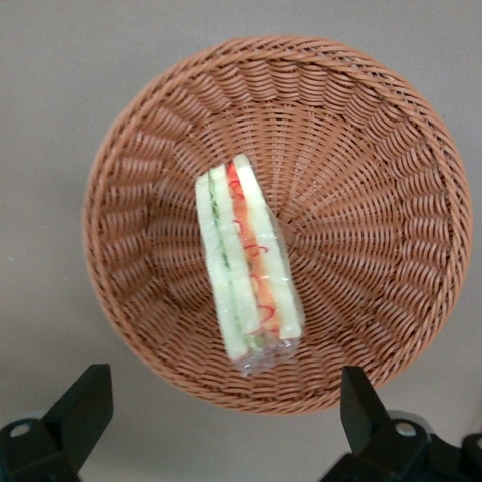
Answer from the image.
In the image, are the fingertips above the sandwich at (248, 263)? no
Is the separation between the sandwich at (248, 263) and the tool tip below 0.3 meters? yes
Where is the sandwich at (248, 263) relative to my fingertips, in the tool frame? 0.006 meters to the right / 0.025 meters up / 0.099 meters forward
